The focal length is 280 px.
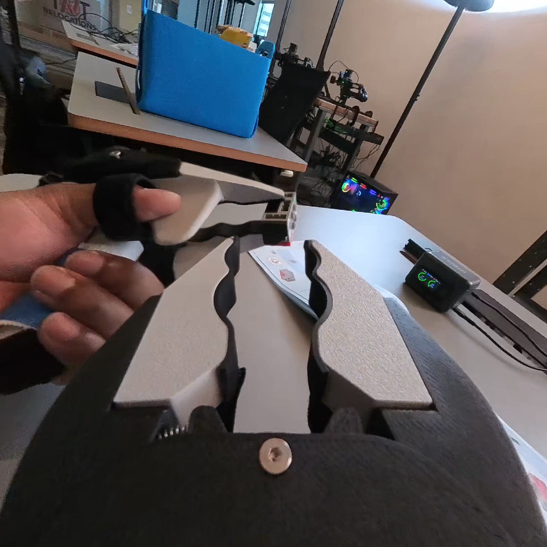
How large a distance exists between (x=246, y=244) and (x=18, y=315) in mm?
126

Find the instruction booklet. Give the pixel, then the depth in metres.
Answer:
(288, 275), 0.343 metres

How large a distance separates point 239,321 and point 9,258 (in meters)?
0.167

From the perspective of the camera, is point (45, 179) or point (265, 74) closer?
point (45, 179)

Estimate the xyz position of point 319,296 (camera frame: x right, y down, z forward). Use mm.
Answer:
(17, 9, 104)

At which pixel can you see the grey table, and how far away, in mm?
[476, 362], 332 mm

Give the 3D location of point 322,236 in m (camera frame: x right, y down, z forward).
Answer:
(0.083, -0.064, 0.472)

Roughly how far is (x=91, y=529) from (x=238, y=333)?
20.9 centimetres

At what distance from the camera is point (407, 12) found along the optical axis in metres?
2.698

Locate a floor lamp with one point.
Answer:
(421,85)

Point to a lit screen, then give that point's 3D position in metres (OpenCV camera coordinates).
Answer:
[427,279], at (0.225, 0.008, 0.404)

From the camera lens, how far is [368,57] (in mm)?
3105

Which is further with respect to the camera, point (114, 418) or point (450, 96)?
point (450, 96)

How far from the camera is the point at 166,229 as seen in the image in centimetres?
14.8

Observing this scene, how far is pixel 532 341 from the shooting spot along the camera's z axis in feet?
1.252

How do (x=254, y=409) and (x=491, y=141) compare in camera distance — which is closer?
(x=254, y=409)

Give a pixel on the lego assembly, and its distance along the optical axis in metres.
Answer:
[283,219], 0.159 metres

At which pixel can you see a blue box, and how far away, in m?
[199, 78], 0.871 m

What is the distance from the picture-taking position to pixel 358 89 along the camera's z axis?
2.411 meters

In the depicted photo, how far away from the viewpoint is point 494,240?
224.3 centimetres

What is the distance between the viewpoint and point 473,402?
0.213 feet

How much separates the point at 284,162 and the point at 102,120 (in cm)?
56.7

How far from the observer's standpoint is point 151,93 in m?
0.856
